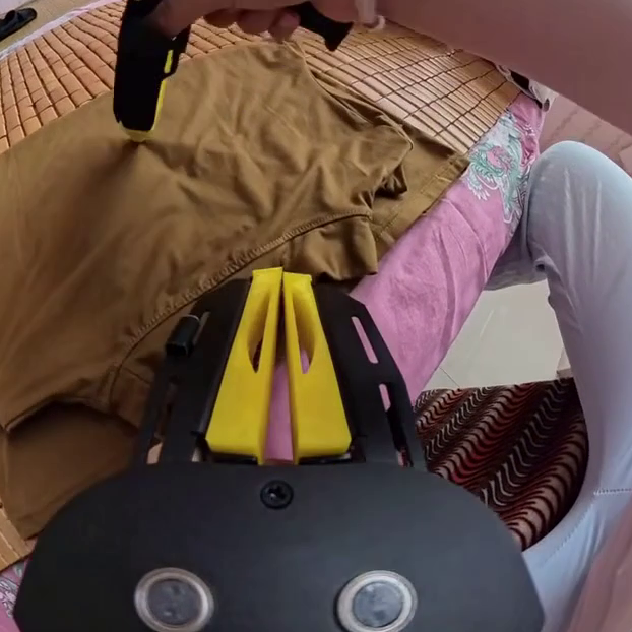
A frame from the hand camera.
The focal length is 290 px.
the spot at pixel (x=454, y=412) camera depth = 0.580 m
nearer item, the spot at pixel (x=64, y=436) vs the spot at pixel (x=258, y=121) = The spot at pixel (x=64, y=436)
the spot at pixel (x=516, y=204) camera range = 0.377 m
distance from camera to the spot at pixel (x=299, y=490) = 0.053 m
the spot at pixel (x=414, y=64) minus the spot at pixel (x=439, y=170) depth = 0.100 m
the spot at pixel (x=258, y=121) to the spot at pixel (x=439, y=170) dist = 0.224 m
